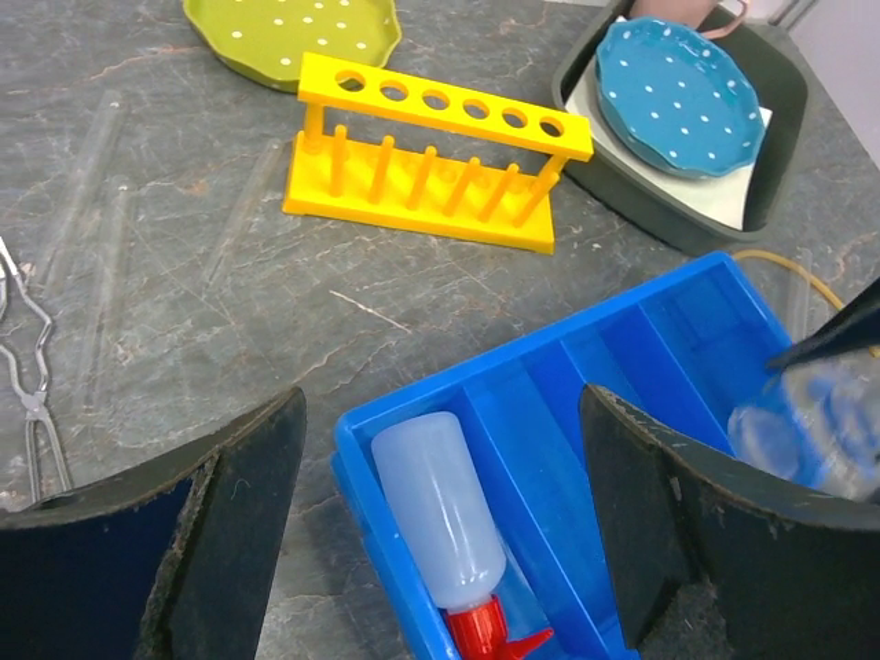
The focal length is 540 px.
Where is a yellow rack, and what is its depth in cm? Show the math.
Position in the image: (347, 179)
Edges: (299, 132), (560, 173)
Span in pixels = √((560 - 299)² + (173 - 132)²) = 264 px
True span ≈ 22.1 cm
Distance from the camera = focal length × true span / span in pixels = 540 × 22.1 / 264 = 45.2 cm
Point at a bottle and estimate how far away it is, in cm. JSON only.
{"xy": [429, 480], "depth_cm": 31.7}
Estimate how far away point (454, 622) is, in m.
0.305
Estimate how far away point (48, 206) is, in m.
0.378
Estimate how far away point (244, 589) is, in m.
0.104
